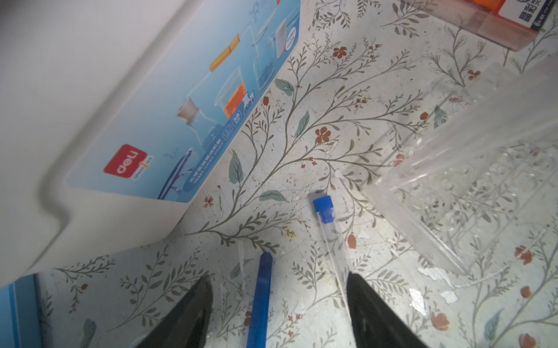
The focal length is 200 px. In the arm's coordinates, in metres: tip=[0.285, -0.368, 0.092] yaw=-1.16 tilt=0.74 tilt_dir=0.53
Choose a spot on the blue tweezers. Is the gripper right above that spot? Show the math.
Blue tweezers: pixel (261, 301)
Spot straight below the gripper: (287, 263)
Gap right in the picture ≈ -0.021 m
Gap up in the picture ≈ -0.025 m
Picture right, in the arm's axes = (cos(yaw), sin(yaw)) = (cos(-1.16), sin(-1.16)) = (0.399, -0.917)
Picture up, in the arm's axes = (-sin(yaw), cos(yaw)) = (0.917, 0.399)
Move = gap right · picture right + gap up · picture up = -0.021 · (0.399, -0.917) + (-0.025) · (0.917, 0.399) = (-0.031, 0.009) m
New position = tip + move = (0.285, -0.368) + (-0.031, 0.009) = (0.254, -0.359) m
Length of the move = √((-0.031)² + 0.009²) = 0.032 m
Lined up (within 0.02 m)? 0.032 ≥ 0.02, so no
